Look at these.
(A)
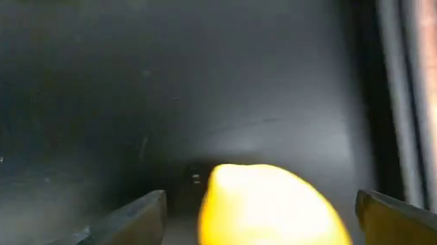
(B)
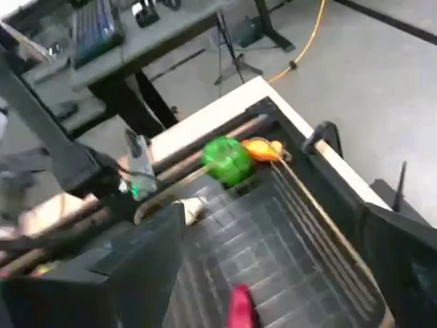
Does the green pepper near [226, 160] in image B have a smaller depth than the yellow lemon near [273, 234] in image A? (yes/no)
No.

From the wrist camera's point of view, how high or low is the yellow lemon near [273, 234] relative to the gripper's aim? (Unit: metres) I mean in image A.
down 0.004

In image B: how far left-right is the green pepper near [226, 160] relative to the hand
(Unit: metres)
left 0.047

